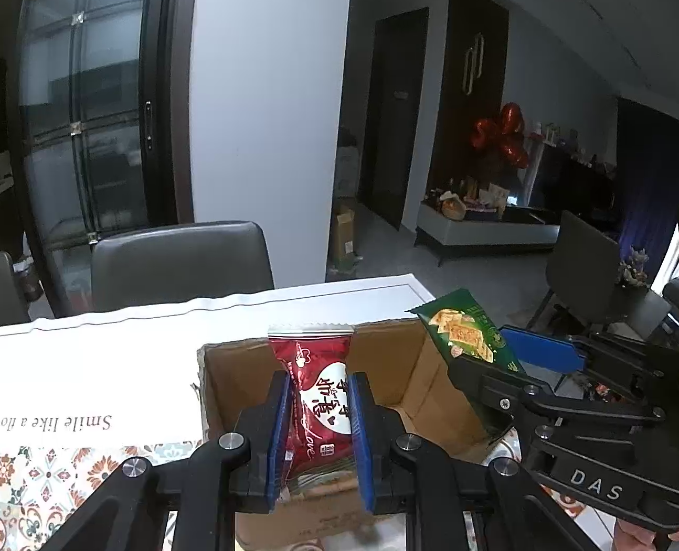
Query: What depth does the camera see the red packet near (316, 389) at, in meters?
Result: 0.114 meters
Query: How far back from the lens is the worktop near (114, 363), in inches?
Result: 15.5 inches
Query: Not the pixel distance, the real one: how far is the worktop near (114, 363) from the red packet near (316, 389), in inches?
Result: 17.6 inches
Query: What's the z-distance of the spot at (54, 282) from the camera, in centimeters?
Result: 113.0 centimeters
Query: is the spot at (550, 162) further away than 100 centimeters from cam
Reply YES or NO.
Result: YES
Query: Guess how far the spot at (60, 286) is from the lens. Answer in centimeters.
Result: 116.9 centimeters
